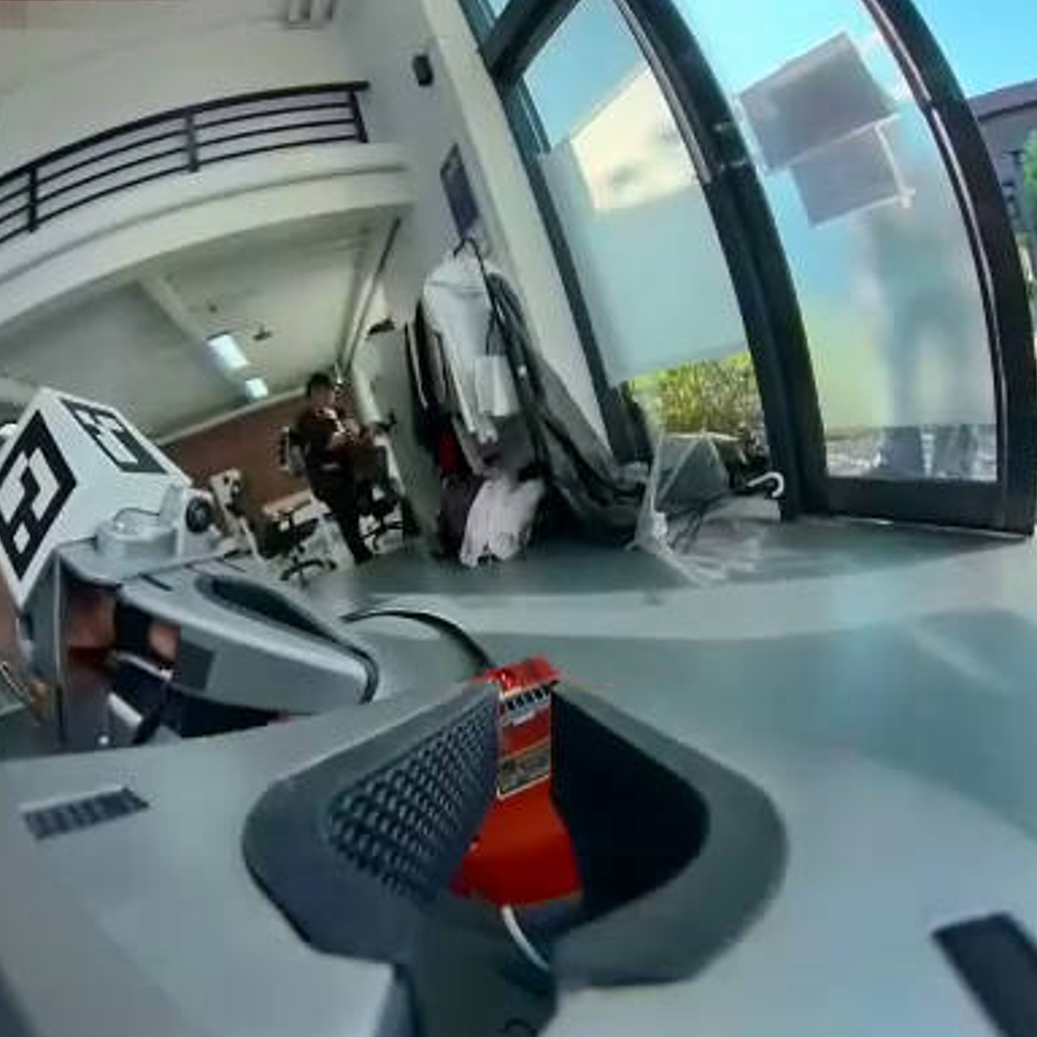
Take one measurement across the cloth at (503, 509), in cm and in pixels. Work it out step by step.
True span ≈ 38.2 cm
Edges: (489, 555), (514, 478)
Span in the image = √((514 - 489)² + (555 - 478)²) = 81 px
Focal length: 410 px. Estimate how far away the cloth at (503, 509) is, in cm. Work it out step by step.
Distance from the camera = focal length · true span / span in the image = 410 · 38.2 / 81 = 193.4 cm
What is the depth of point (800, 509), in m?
1.305
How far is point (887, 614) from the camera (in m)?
0.724
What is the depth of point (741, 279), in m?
1.174
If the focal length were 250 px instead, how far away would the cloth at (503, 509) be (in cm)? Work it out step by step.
Distance from the camera = focal length · true span / span in the image = 250 · 38.2 / 81 = 117.9 cm
